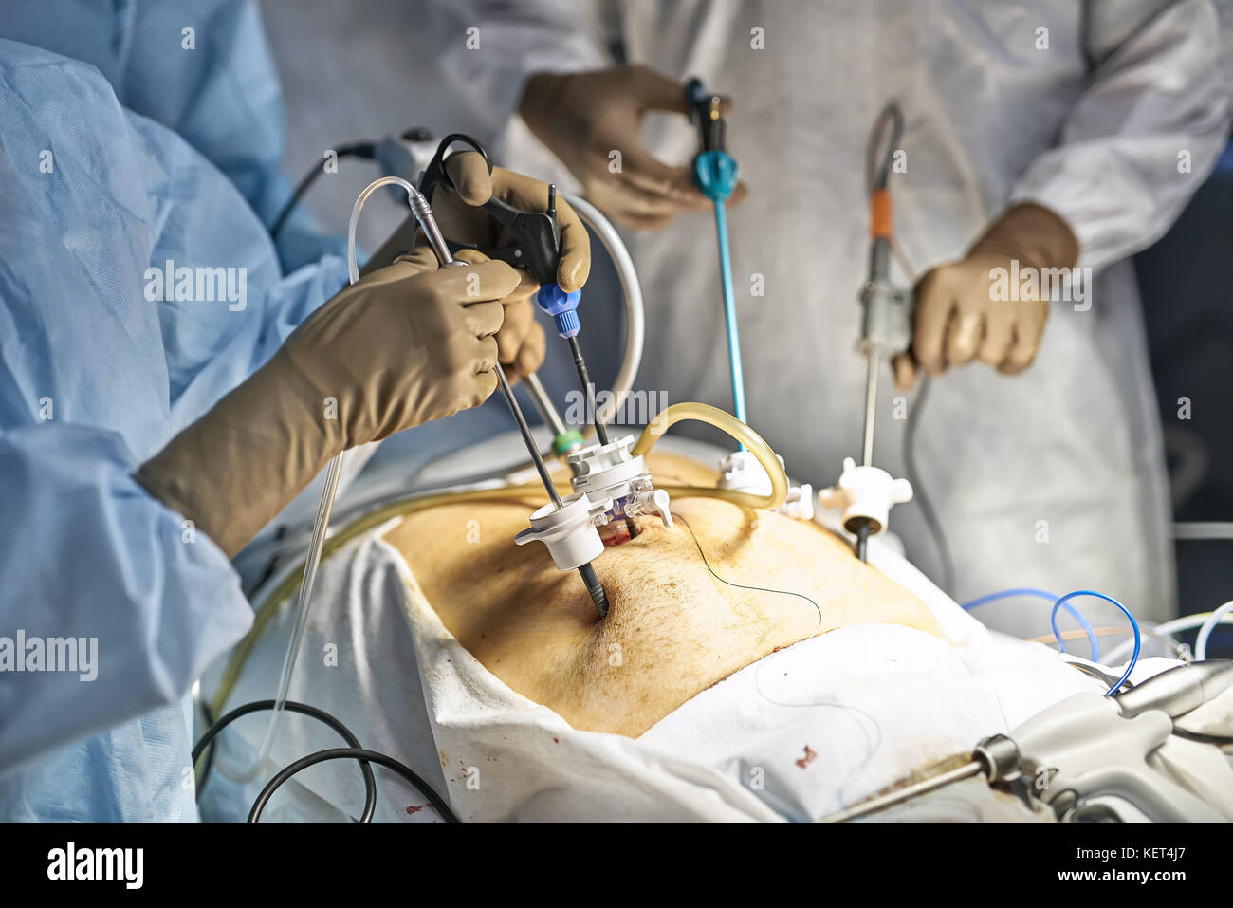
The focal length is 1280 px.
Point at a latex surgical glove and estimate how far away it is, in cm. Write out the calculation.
Pixel: (336, 390)
Endpoints: (169, 505), (513, 271)
Apparent size = √((513 − 169)² + (505 − 271)²) = 416 px
True size ≈ 24.4 cm
Depth = focal length × true size / apparent size = 1280 × 24.4 / 416 = 75.1 cm
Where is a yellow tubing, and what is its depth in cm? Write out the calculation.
Pixel: (521, 492)
Endpoints: (220, 680), (757, 434)
Apparent size = √((757 − 220)² + (680 − 434)²) = 591 px
True size ≈ 42.9 cm
Depth = focal length × true size / apparent size = 1280 × 42.9 / 591 = 92.9 cm
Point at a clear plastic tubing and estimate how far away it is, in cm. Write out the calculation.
Pixel: (322, 512)
Endpoints: (248, 779), (386, 176)
Apparent size = √((386 − 248)² + (779 − 176)²) = 619 px
True size ≈ 41.3 cm
Depth = focal length × true size / apparent size = 1280 × 41.3 / 619 = 85.4 cm
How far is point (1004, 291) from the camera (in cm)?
115.3
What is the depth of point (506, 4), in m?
1.270
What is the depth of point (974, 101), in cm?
127.3
